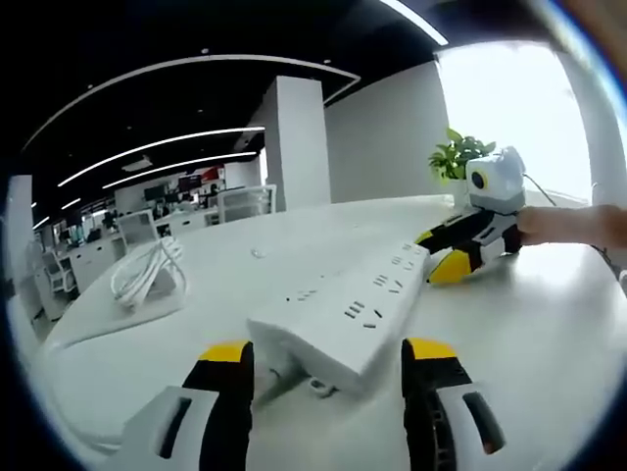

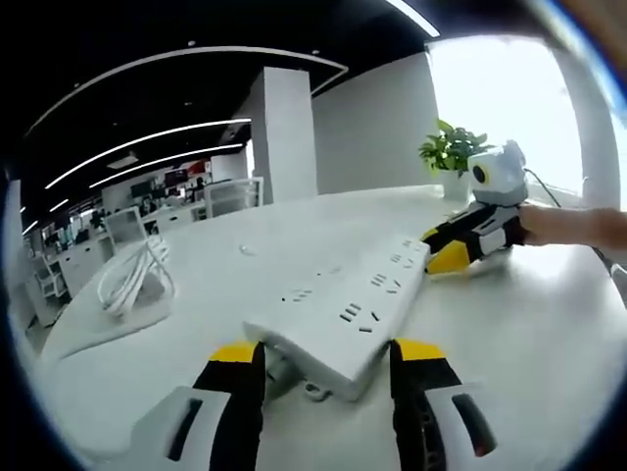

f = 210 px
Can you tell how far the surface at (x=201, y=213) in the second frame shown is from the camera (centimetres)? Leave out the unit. 212
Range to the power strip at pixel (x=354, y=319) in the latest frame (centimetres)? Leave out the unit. 12
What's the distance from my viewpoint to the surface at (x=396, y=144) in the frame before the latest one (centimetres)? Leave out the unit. 247
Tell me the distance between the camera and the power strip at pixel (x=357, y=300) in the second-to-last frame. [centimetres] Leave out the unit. 14
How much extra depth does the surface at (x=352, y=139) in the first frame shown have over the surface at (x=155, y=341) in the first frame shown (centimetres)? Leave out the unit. 298
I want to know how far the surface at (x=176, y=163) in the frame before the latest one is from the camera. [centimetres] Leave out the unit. 421
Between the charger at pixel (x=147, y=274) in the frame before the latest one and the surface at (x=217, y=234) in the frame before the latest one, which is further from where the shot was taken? surface at (x=217, y=234) in the frame before the latest one
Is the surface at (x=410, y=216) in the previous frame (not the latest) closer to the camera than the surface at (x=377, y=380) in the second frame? no
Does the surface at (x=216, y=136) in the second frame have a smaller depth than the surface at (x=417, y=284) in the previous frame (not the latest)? no
